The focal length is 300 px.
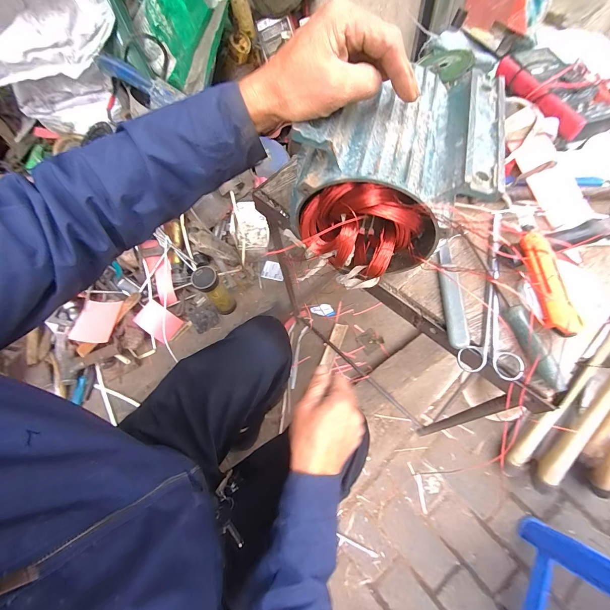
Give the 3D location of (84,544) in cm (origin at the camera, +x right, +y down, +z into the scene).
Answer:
(-14.6, 15.9, 20.0)

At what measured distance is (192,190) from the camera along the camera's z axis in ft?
1.03

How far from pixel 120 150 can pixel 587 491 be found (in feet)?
4.90

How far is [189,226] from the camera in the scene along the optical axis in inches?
37.81

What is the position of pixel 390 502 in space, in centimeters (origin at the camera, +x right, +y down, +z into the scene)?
(27.9, 64.7, 98.6)

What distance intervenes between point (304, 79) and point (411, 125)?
12.9 centimetres

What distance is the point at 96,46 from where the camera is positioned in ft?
2.52

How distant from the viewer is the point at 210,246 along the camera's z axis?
0.91 metres

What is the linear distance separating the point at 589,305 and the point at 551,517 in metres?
0.99

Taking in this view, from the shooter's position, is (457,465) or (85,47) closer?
(85,47)

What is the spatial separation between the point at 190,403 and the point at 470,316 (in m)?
0.46

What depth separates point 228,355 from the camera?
54.1cm

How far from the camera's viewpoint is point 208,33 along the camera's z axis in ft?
2.38

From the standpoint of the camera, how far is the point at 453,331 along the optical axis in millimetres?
377

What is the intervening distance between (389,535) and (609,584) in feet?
1.66

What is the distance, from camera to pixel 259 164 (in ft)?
3.17

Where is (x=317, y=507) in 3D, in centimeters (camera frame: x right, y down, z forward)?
(1.3, 21.7, 32.3)

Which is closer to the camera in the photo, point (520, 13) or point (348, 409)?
point (348, 409)

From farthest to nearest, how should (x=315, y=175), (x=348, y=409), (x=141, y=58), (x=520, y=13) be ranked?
(x=520, y=13), (x=141, y=58), (x=348, y=409), (x=315, y=175)

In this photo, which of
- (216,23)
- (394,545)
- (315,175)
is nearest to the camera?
(315,175)

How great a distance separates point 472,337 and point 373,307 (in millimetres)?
700

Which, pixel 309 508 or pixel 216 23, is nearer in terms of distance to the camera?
pixel 309 508

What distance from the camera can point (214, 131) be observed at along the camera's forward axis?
27.1cm
